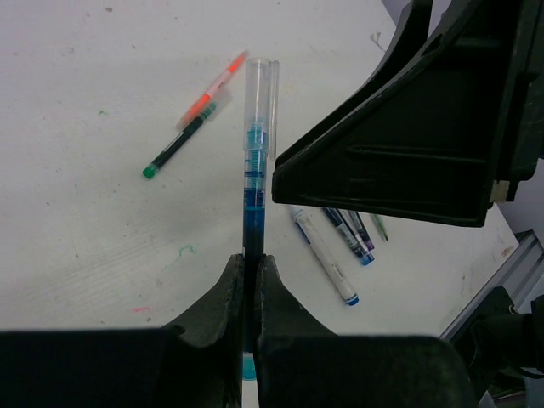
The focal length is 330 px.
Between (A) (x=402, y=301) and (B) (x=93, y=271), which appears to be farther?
(A) (x=402, y=301)

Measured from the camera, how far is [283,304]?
0.090 meters

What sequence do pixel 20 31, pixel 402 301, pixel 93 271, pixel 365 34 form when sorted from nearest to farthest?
1. pixel 93 271
2. pixel 20 31
3. pixel 402 301
4. pixel 365 34

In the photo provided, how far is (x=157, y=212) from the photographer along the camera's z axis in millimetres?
295

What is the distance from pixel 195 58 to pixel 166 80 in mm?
52

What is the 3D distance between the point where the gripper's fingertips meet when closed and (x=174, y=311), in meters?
0.161

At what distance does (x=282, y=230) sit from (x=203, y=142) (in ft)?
0.406

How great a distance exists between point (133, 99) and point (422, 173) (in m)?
0.289

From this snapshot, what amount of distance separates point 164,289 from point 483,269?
1.579 ft

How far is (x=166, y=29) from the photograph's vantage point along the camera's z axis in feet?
1.201

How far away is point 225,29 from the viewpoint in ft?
1.351

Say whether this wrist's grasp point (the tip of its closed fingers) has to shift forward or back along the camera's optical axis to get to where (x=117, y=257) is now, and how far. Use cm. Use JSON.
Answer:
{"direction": "forward", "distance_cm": 11.9}

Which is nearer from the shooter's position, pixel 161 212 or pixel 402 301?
pixel 161 212

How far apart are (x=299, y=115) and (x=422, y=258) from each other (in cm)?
25.5

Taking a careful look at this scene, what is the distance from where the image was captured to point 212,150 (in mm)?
344

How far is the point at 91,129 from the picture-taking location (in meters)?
0.290

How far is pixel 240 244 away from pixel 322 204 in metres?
0.201

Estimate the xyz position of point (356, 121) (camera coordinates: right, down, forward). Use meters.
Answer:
(0.030, -0.033, 0.126)

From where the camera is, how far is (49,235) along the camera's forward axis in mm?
249

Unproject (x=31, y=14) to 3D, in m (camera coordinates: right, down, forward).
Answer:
(-0.223, -0.174, 0.297)

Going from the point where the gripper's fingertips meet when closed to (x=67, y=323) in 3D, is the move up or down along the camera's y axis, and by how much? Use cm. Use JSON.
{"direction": "down", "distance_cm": 6.0}

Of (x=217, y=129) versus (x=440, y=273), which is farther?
(x=440, y=273)

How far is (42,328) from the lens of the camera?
228 mm

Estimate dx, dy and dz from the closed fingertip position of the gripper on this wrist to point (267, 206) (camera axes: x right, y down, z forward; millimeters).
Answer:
(-2, -25, 208)

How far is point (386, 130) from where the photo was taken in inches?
4.93

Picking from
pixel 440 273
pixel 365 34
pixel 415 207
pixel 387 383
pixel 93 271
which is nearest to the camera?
pixel 387 383

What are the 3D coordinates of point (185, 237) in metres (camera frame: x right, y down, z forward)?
(-0.083, 0.028, 0.300)
